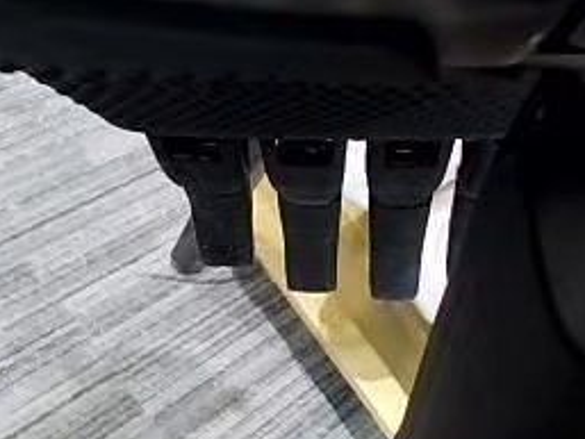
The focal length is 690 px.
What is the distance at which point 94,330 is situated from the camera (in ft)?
1.956

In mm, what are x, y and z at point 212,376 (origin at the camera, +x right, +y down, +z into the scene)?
(-69, 140, 614)

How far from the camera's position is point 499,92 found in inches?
2.80

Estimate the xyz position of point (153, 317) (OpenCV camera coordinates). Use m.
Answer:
(-0.118, 0.086, 0.613)

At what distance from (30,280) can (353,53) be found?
0.579 m

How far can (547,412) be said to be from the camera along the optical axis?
0.057 meters

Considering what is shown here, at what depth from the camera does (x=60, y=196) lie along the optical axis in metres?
0.622

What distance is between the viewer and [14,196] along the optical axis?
61.1 cm

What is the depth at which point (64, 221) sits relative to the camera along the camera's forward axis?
2.022 feet

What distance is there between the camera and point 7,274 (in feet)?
1.941

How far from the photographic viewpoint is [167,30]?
0.062 metres

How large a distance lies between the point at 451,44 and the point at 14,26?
1.48 inches

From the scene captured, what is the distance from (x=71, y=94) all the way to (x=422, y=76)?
43 mm

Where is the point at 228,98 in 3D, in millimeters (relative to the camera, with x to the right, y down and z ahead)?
(-7, -14, 83)

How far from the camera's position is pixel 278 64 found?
2.57 inches
